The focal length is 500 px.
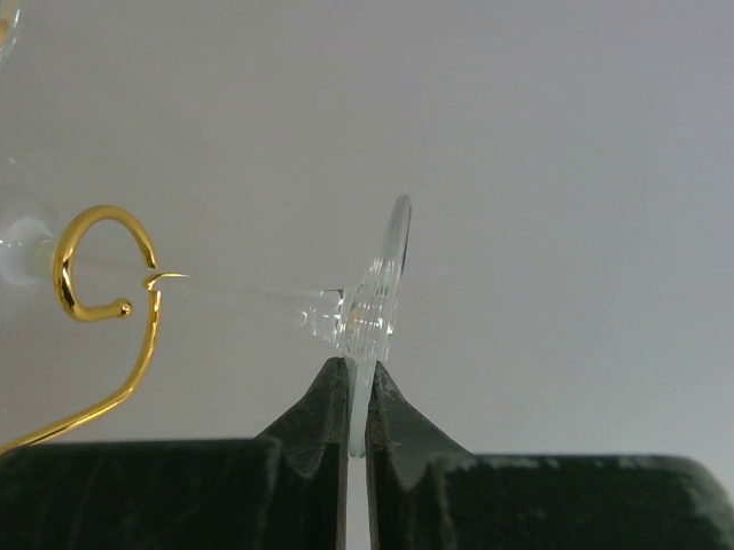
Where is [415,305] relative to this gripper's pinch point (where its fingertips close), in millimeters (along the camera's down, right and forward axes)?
(-10, 32, 152)

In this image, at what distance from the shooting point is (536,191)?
31.5cm

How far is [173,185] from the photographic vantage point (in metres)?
0.331

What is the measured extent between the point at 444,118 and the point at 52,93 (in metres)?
0.280

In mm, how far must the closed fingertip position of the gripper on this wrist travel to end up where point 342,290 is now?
158

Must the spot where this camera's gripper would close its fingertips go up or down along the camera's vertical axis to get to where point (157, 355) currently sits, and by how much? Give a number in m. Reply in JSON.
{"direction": "down", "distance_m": 0.022}

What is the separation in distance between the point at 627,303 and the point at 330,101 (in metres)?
0.229

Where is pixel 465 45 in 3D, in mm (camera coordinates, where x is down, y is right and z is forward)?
(-157, 67, 340)

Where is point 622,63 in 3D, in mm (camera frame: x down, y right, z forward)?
(-140, 169, 330)

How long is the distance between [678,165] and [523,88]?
0.359 ft

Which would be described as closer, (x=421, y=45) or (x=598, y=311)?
(x=598, y=311)

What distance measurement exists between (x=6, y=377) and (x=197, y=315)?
0.127 metres

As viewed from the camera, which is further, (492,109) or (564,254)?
(492,109)

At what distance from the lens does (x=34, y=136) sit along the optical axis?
348 millimetres

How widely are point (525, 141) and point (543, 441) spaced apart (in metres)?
0.186

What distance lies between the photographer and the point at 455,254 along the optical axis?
0.306 meters

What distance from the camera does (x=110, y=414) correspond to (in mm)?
307

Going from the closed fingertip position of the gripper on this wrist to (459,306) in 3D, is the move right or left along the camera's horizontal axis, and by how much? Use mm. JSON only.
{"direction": "right", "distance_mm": 58}

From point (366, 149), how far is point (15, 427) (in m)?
0.279

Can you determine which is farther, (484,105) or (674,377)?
(484,105)

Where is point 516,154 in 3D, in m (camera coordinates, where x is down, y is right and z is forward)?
(-0.078, 0.096, 0.321)

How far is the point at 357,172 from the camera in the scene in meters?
0.323

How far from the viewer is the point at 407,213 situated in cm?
31.3

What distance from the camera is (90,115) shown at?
349 millimetres

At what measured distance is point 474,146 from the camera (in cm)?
32.3
